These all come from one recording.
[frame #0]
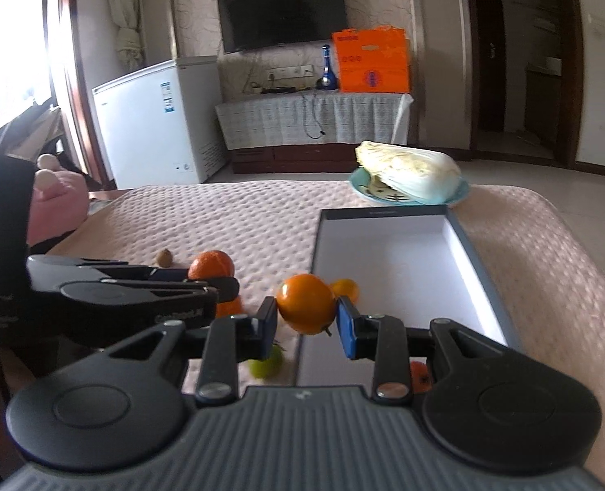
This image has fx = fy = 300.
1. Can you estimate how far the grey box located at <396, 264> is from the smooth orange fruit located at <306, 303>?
0.24 m
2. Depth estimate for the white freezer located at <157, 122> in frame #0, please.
1.69 m
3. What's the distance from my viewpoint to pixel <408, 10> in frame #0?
1.48 m
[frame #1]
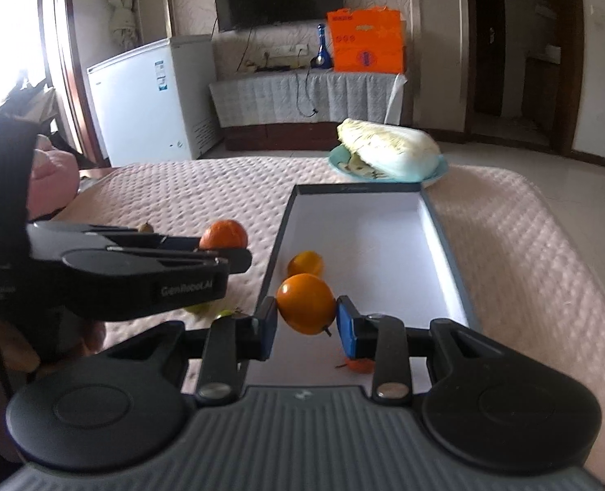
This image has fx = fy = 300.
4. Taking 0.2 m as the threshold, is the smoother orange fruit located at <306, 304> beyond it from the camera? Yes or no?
no
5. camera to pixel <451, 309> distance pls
0.26 m
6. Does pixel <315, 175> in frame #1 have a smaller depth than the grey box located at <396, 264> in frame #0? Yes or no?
no
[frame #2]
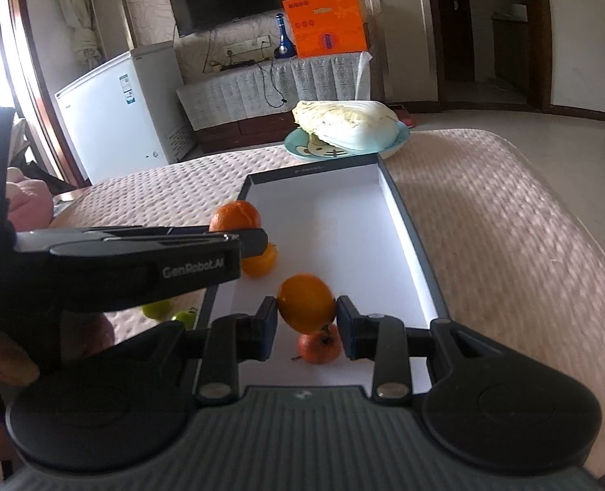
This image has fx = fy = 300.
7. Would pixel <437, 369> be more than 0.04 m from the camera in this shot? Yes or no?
yes
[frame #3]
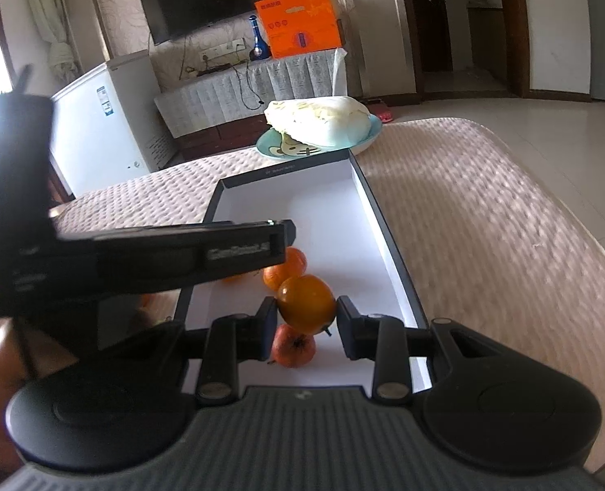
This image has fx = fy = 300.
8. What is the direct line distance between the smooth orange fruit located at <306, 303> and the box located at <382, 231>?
0.14 m
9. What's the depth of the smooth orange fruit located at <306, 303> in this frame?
0.13 m
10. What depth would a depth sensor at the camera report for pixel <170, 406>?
0.05 m
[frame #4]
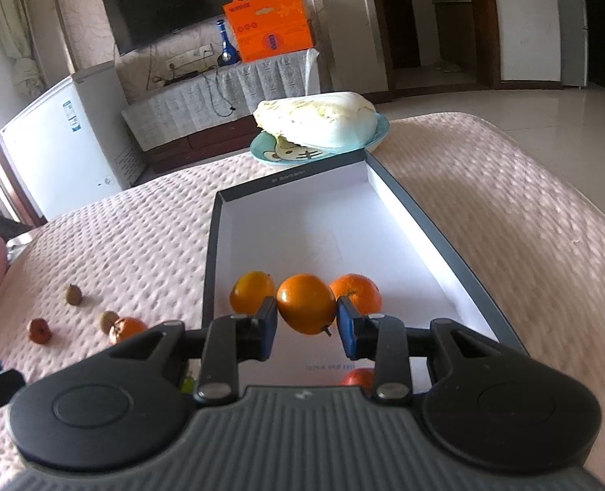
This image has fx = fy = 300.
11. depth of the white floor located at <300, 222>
0.31 m
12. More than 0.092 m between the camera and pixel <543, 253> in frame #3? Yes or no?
yes
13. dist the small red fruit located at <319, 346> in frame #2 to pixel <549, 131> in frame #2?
2.33 m
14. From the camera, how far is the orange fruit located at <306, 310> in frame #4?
0.13 m
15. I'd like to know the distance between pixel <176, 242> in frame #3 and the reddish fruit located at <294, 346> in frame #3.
0.12 m
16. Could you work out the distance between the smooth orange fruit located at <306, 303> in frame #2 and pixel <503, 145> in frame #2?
0.49 m
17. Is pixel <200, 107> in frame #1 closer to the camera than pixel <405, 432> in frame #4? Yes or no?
no
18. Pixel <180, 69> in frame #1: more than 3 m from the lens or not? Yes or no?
no
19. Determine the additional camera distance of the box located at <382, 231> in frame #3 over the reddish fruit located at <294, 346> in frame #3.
0.06 m
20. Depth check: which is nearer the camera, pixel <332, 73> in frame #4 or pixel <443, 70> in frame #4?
pixel <332, 73> in frame #4
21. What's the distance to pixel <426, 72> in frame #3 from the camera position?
2.47 m
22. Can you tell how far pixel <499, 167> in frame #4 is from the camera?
0.31 m
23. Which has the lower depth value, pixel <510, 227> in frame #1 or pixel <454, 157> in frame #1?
pixel <510, 227> in frame #1
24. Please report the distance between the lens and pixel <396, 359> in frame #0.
0.07 m
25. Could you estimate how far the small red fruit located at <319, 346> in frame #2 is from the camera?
0.19 m
